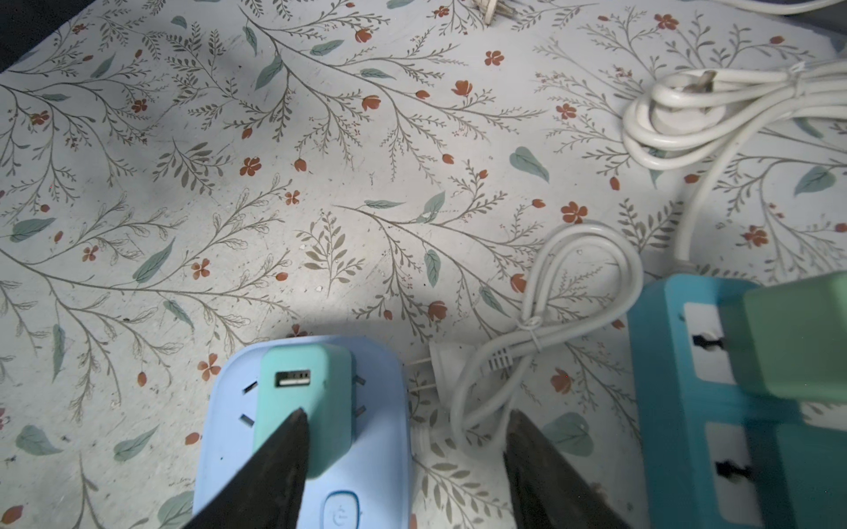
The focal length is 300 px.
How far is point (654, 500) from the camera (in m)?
0.14
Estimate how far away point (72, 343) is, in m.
0.19
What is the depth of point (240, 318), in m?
0.19
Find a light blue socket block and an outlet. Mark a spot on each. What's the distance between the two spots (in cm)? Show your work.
Light blue socket block: pixel (680, 401), depth ≈ 13.4 cm
Outlet: pixel (713, 370), depth ≈ 13.6 cm
Difference across the image ≈ 2.1 cm
Depth difference = 13.6 − 13.4 = 0.2 cm
Straight-line distance = √(difference across the image² + depth difference²) = √(2.1² + 0.2²) = 2.1 cm
